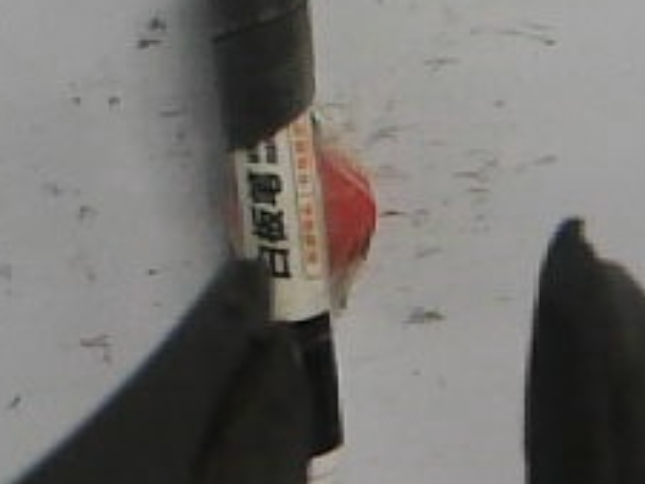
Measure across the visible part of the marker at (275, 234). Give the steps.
True size: about 1.7 cm
Endpoints: (235, 240), (326, 227)
Apparent size = sqrt((326 - 235)^2 + (240 - 227)^2) = 92 px
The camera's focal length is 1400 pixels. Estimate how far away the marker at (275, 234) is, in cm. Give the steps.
Distance = focal length * true size / apparent size = 1400 * 1.7 / 92 = 25.9 cm
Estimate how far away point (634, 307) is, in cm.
10.2
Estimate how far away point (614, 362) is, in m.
0.093
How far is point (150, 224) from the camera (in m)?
0.285
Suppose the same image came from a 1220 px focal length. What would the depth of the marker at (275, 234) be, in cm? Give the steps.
Distance = focal length * true size / apparent size = 1220 * 1.7 / 92 = 22.5 cm
